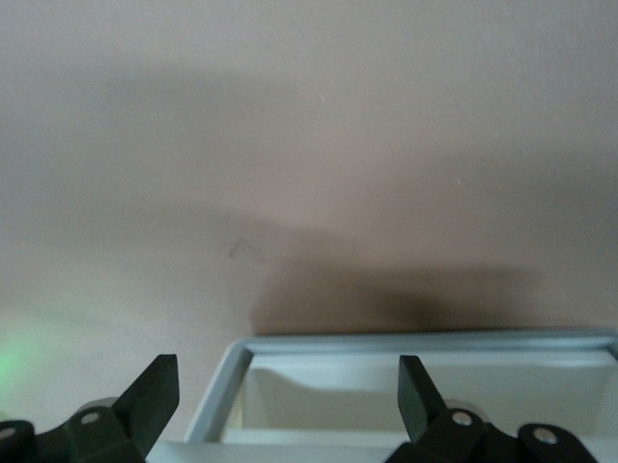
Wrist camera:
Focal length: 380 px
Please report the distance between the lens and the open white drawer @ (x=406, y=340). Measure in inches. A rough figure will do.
11in.
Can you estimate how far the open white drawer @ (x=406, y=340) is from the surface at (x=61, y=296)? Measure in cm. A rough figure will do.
29cm.
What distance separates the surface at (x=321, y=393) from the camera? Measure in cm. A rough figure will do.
29cm.
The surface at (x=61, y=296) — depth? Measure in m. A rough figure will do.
0.32m.
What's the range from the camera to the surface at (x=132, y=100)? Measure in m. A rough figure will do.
0.24m.
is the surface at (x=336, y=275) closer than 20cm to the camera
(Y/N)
N.
